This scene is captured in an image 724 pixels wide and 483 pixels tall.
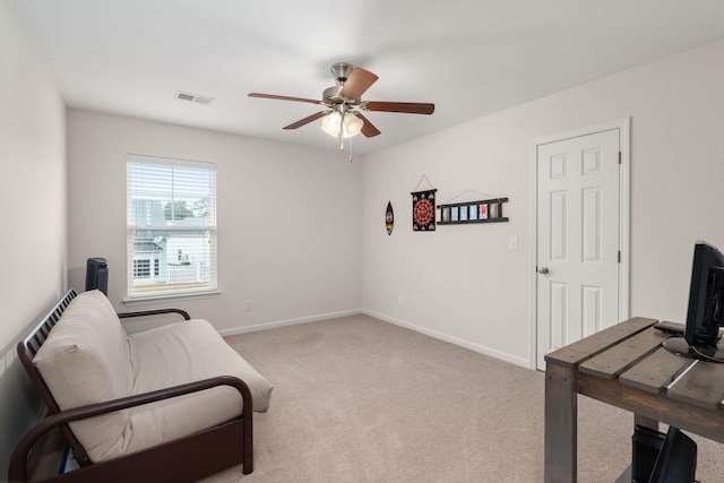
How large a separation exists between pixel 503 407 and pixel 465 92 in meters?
2.60

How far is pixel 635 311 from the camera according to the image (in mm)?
2625

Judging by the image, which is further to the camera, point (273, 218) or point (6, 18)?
point (273, 218)

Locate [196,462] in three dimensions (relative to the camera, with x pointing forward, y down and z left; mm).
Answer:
(1718, 1107, 832)

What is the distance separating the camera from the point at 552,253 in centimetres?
313

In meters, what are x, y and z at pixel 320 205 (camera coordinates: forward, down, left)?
(5.09, -0.54, 0.61)

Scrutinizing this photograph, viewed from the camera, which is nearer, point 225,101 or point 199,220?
point 225,101

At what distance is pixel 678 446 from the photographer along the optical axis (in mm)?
1378

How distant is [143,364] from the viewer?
2359 millimetres

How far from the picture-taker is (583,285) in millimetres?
2922

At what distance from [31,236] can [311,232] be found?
321 centimetres

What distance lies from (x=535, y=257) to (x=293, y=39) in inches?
108

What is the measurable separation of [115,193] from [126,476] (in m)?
3.08

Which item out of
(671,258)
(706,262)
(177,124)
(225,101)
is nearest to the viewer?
(706,262)

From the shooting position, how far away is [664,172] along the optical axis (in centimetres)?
247

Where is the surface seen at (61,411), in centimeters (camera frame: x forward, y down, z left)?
(147, 73, 129)

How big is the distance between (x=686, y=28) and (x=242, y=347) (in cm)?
453

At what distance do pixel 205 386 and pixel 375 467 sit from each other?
102cm

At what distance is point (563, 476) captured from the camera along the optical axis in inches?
50.5

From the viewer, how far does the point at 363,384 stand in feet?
9.64

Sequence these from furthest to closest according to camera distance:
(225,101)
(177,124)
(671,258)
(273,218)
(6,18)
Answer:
(273,218), (177,124), (225,101), (671,258), (6,18)

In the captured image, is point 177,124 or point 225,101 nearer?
point 225,101

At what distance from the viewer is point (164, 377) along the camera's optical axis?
84.0 inches
